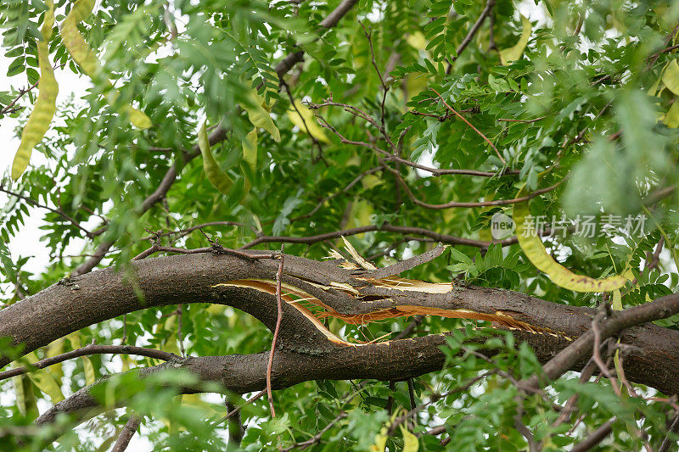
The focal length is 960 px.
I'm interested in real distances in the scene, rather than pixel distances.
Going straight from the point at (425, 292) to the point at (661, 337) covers 1 ft.
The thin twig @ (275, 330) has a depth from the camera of 4 ft.
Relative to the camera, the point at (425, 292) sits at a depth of 4 ft.
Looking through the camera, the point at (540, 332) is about 4 ft away.
